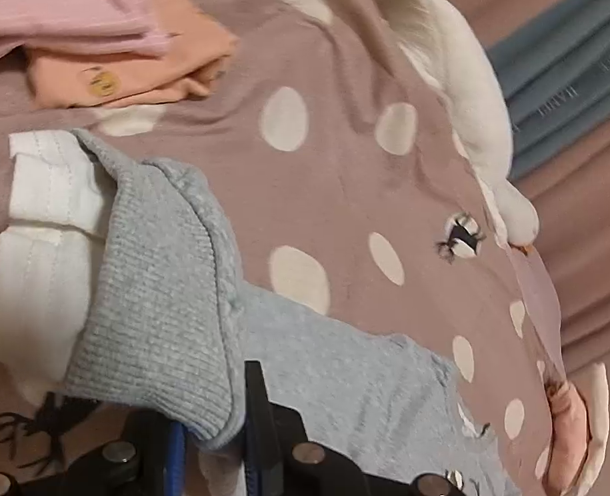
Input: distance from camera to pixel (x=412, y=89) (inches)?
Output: 19.5
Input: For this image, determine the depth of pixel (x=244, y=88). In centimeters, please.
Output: 34.8
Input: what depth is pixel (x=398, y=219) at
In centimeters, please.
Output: 52.4
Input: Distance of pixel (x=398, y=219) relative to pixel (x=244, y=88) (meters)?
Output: 0.268
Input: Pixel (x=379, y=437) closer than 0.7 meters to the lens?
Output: yes
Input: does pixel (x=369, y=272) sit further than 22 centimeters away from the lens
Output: yes
